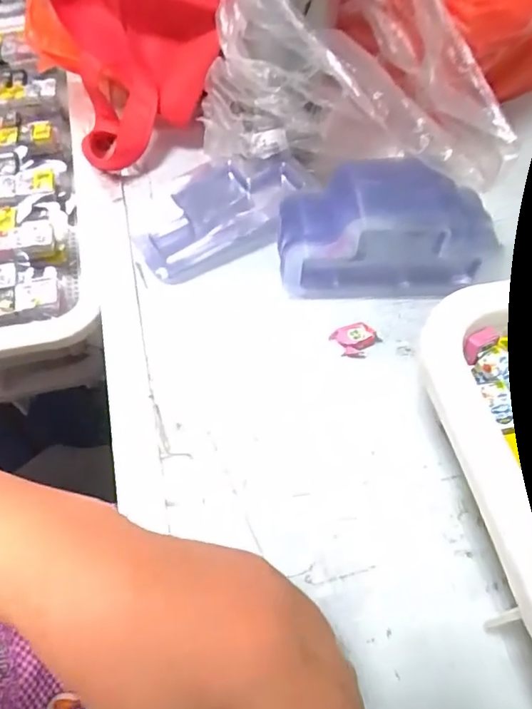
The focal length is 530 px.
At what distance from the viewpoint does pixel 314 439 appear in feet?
1.022

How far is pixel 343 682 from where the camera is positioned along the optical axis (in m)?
0.192

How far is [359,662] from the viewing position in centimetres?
24.8

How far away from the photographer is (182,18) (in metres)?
0.399

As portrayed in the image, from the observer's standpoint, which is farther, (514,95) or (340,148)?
(514,95)

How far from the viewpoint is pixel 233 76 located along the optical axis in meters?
0.372

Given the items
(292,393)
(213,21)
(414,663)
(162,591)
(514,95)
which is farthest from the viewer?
(514,95)

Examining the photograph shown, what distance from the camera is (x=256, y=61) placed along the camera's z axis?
0.345 metres

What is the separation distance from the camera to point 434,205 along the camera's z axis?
306 mm

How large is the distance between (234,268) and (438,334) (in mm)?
169

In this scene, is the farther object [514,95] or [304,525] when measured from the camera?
[514,95]

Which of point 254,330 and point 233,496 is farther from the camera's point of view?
point 254,330

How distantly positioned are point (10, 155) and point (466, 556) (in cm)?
51.5

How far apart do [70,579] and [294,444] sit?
5.98 inches

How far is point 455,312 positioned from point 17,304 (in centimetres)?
33.7

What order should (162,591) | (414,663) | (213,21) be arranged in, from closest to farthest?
(162,591)
(414,663)
(213,21)

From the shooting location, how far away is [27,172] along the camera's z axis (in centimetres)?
49.1

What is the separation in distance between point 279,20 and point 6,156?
32.3 centimetres

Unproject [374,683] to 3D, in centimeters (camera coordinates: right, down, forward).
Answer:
(5.0, 15.3, 24.5)

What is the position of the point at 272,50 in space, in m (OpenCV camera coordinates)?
(0.004, -0.191, 0.331)

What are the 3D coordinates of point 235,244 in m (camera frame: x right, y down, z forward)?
(-0.022, -0.080, 0.383)

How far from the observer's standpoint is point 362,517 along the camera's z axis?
287mm

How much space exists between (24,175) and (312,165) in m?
0.276
